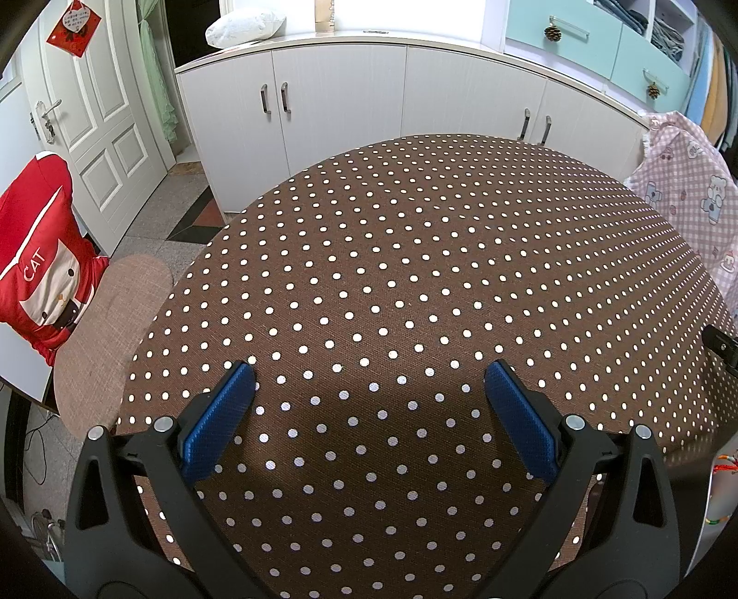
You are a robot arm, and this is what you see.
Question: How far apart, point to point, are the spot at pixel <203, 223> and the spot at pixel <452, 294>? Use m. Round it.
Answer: 1.42

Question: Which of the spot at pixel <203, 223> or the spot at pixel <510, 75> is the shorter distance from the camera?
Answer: spot at pixel <510, 75>

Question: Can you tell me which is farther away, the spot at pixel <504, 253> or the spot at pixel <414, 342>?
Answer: spot at pixel <504, 253>

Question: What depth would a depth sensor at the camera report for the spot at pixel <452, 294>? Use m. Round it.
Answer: 0.13

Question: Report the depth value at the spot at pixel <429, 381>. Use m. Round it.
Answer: 0.11

